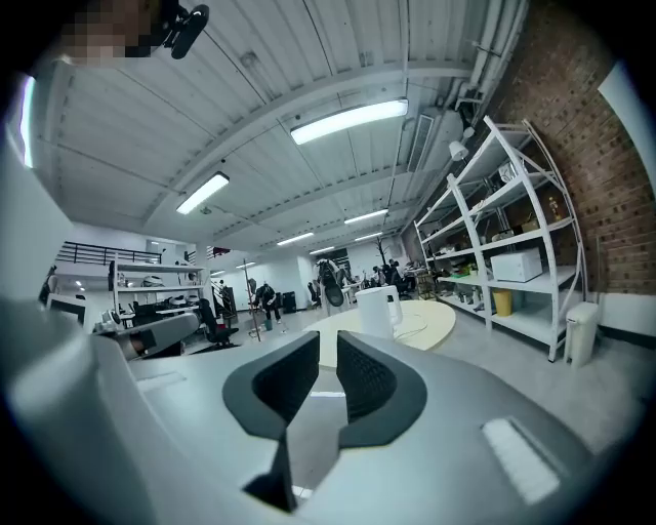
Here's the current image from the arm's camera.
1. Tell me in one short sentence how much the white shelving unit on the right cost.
I can't tell its price from the photo.
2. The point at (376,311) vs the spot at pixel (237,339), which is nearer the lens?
The point at (376,311)
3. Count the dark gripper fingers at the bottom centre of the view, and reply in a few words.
Two gripper fingers
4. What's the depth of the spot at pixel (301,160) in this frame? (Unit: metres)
2.15 metres
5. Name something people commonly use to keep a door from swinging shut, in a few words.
A rubber doorstop
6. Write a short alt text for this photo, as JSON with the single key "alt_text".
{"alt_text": "Fisheye view from a gripper of a workshop-like room with white shelves, a brick wall and ceiling lights"}
